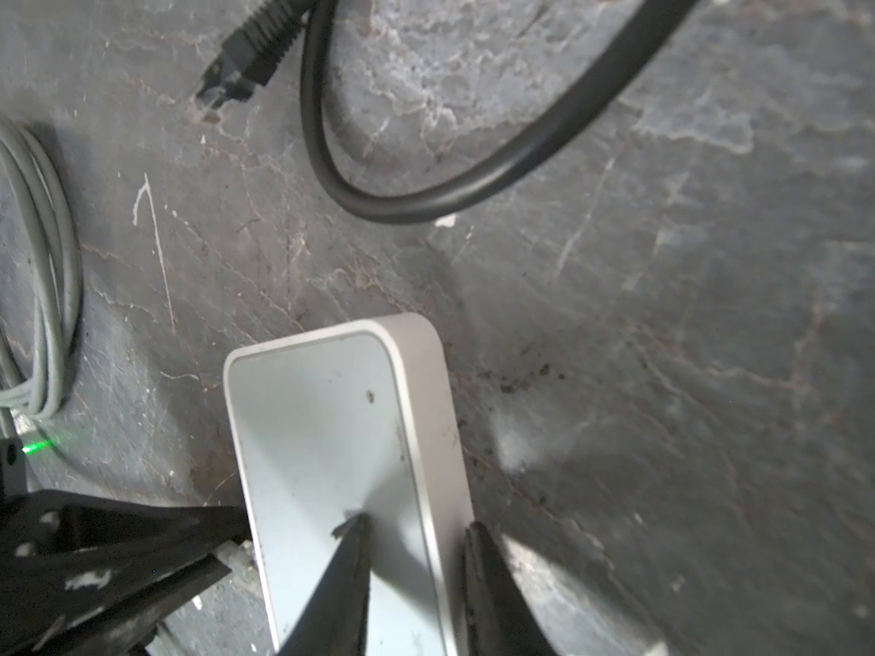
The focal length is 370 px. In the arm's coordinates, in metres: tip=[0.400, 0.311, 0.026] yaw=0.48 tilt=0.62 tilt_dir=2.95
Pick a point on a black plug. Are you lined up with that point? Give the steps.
Black plug: at (256, 46)
Going straight down, the gripper lands at: (416, 538)
Gap right in the image ≈ -0.049 m
Gap up in the image ≈ 0.123 m
Image right, in the arm's axes = (cos(yaw), sin(yaw)) = (cos(0.48), sin(0.48)) = (0.887, 0.462)
Image up, in the arm's axes = (-sin(yaw), cos(yaw)) = (-0.462, 0.887)
Move = gap right × image right + gap up × image up = -0.049 × (0.887, 0.462) + 0.123 × (-0.462, 0.887) = (-0.100, 0.086) m
Goal = tip + move = (0.400, 0.311) + (-0.100, 0.086) = (0.300, 0.397) m
Length of the move = √((-0.100)² + 0.086²) = 0.132 m
Lined up (within 0.02 m)? 0.132 ≥ 0.02, so no
